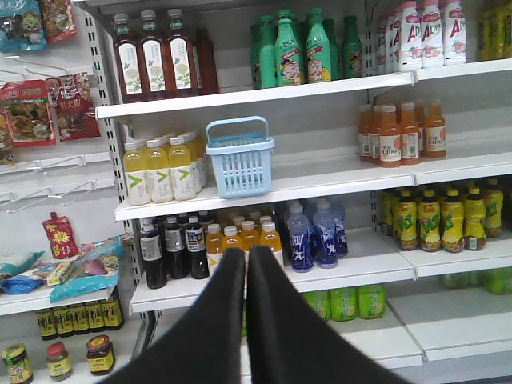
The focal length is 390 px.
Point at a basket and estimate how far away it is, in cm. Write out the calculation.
Location: (241, 158)
Opposite edges: (211, 161), (271, 154)
Span in the image = sqrt((271 - 211)**2 + (161 - 154)**2) = 60 px
Actual span ~ 16.4 cm
Depth = focal length * actual span / span in the image = 390 * 16.4 / 60 = 106.6 cm
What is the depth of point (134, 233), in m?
1.43
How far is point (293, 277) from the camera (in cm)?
123.8
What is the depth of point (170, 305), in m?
1.20
